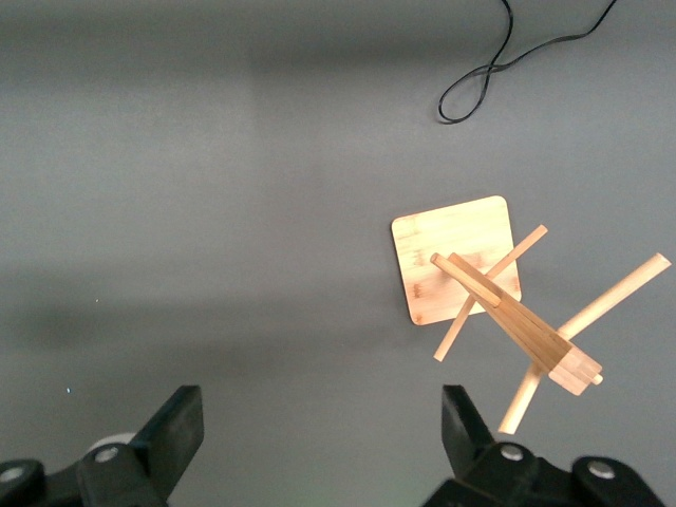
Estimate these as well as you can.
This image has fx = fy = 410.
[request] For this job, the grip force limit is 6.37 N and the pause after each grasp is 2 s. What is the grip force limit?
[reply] The grip force limit is 6.37 N.
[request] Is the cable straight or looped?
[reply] Looped, crossing over itself
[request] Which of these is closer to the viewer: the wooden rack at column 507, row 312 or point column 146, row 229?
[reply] The wooden rack at column 507, row 312, by the look of it.
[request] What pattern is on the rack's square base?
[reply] Light wood grain
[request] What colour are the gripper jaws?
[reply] The gripper jaws are black.
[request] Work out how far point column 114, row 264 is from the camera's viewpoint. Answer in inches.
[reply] That's 23.7 inches.
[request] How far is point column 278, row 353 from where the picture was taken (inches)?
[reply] I'd say 24.4 inches.
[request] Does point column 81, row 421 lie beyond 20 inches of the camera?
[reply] yep
